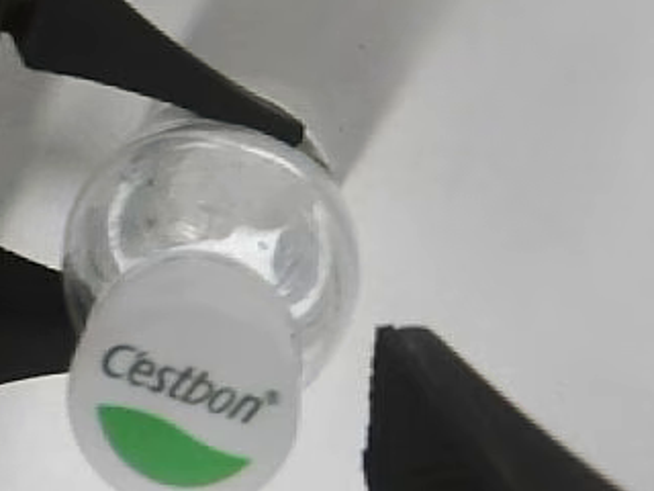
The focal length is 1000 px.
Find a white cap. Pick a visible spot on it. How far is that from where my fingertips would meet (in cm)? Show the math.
Where the fingertips would meet: at (170, 406), depth: about 12.1 cm
White cap: at (182, 387), depth: about 14.0 cm
Forward = object depth - fingertip depth = 14.0 - 12.1 = 1.9 cm
Right of the fingertips: about 0.2 cm
Down from the fingertips: about 0.1 cm
Distance = sqrt(forward^2 + right^2 + down^2) = sqrt(1.9^2 + 0.2^2 + 0.1^2) = 1.9 cm
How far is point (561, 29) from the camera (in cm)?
28.9
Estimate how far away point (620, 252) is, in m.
0.30
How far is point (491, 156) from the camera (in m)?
0.30
